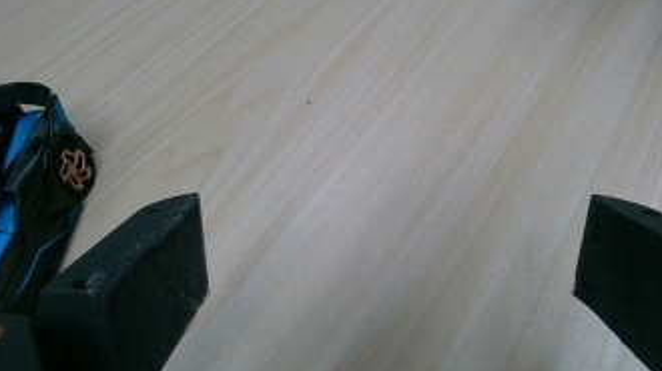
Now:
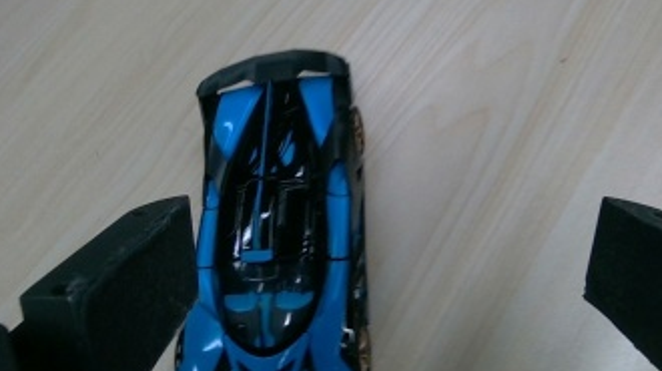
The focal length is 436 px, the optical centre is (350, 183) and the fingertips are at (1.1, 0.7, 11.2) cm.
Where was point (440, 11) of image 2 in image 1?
[211, 59]
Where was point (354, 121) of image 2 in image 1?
[63, 156]
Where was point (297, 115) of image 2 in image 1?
out of view
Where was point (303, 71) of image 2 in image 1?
[21, 104]
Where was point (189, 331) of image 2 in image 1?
out of view
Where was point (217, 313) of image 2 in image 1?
out of view
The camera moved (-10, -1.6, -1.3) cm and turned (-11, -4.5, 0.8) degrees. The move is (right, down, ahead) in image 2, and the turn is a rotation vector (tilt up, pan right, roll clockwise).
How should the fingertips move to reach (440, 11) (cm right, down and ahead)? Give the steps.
Match in image 1: (211, 59)
Lens distortion: small
Without the rotation = (211, 59) rotated by (11, 4.5, -0.8) degrees = (237, -32)
Shift in x = 237 - 440 = -203 px
Pixels from centre = 237 - 350 = -113 px
Depth = (focal length × move right - pixels from centre × move ahead) / shift = (436 × (-10) - (-113) × (-1.3)) / (-203) = (-4360 - 146.9) / (-203) = -4506.9 / (-203) = 22.2 cm
Right of the camera = (x - centre x) × depth / focal length = (440 - 350) × 22.2 / 436 = 4.6 cm
Down from the camera = (y - centre y) × depth / focal length = (11 - 183) × 22.2 / 436 = -8.8 cm
Offset = (right, down, depth) - fingertips = (4.6, -8.8, 22.2) - (1.1, 0.7, 11.2) = (3.5, -9.5, 11.0) cm
Would the fingertips close on that exact spot? no
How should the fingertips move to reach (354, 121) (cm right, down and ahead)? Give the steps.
Match in image 1: (63, 156)
Lens distortion: small
Without the rotation = (63, 156) rotated by (11, 4.5, -0.8) degrees = (101, 77)
Shift in x = 101 - 354 = -253 px
Pixels from centre = 101 - 350 = -249 px
Depth = (focal length × move right - pixels from centre × move ahead) / shift = (436 × (-10) - (-249) × (-1.3)) / (-253) = (-4360 - 323.7) / (-253) = -4683.7 / (-253) = 18.5 cm
Right of the camera = (x - centre x) × depth / focal length = (354 - 350) × 18.5 / 436 = 0.2 cm
Down from the camera = (y - centre y) × depth / focal length = (121 - 183) × 18.5 / 436 = -2.6 cm
Offset = (right, down, depth) - fingertips = (0.2, -2.6, 18.5) - (1.1, 0.7, 11.2) = (-0.9, -3.3, 7.3) cm
Would the fingertips close on that exact spot? no
